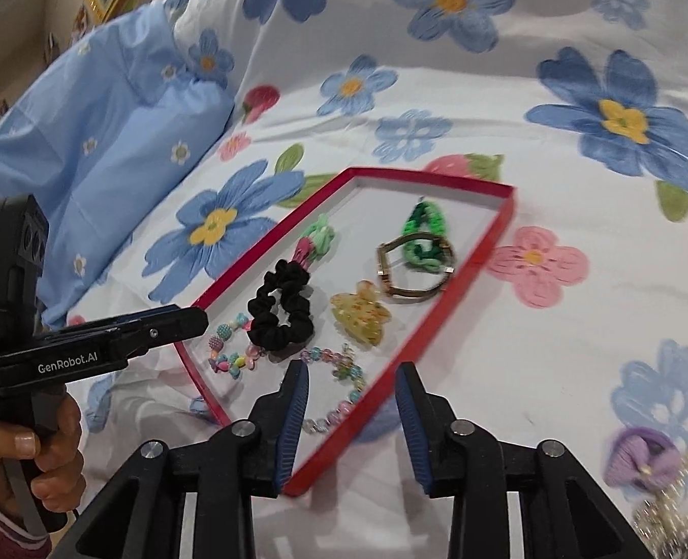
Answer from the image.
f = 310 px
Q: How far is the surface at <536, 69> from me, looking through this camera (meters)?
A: 0.310 m, roughly.
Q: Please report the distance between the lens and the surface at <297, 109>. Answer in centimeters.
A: The camera is 52.3 cm from the surface at <297, 109>.
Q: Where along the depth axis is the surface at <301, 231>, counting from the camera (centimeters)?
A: Around 34.6 cm.
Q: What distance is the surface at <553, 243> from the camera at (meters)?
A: 0.211 m or so.
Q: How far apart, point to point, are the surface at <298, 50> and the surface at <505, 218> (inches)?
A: Straight line: 19.6 in.
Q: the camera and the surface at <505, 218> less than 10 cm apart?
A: No
